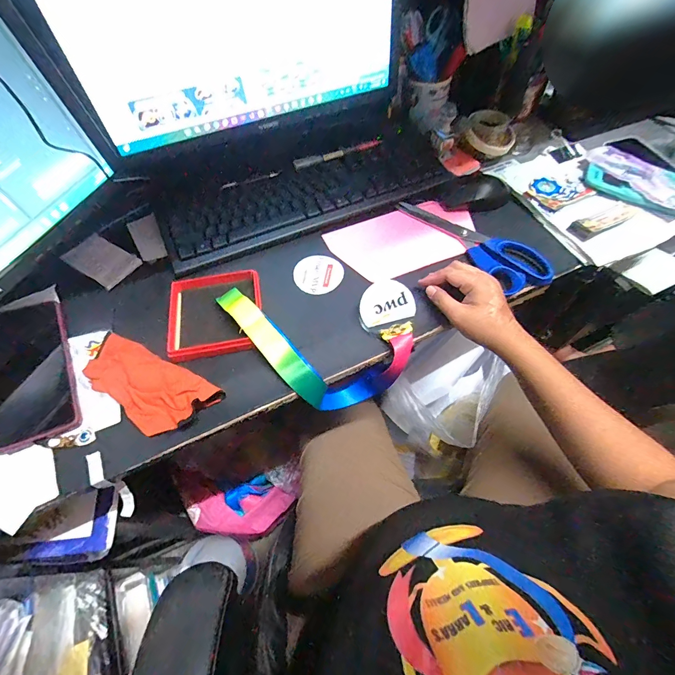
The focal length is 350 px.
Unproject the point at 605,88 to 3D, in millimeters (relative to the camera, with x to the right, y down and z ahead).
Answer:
(448, -416, 586)

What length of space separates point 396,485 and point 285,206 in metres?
0.455

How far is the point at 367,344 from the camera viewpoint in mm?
436

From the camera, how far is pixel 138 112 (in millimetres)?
451

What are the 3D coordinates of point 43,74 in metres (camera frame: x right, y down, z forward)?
(-0.308, -0.276, 0.368)

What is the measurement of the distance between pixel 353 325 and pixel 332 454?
8.52 inches

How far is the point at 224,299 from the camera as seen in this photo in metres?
0.443

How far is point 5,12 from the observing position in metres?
0.332

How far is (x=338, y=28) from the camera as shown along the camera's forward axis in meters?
0.479

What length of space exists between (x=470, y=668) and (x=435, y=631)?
0.020 m

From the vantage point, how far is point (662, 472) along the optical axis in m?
0.359

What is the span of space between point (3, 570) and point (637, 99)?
3.896 feet

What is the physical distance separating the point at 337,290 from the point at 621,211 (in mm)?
436

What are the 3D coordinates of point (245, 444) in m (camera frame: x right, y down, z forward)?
(-0.199, 0.231, 0.757)

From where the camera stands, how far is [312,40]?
18.70 inches

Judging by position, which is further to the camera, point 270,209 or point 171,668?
point 270,209

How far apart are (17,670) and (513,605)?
0.592 meters

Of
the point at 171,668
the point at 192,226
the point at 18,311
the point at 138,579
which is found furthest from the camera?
the point at 138,579

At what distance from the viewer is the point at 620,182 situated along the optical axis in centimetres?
54.1

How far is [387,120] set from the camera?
597 mm

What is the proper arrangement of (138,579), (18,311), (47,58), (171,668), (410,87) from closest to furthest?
(171,668)
(47,58)
(18,311)
(410,87)
(138,579)

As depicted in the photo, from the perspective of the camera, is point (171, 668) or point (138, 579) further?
point (138, 579)

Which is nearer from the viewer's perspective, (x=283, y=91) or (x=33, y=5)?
(x=33, y=5)
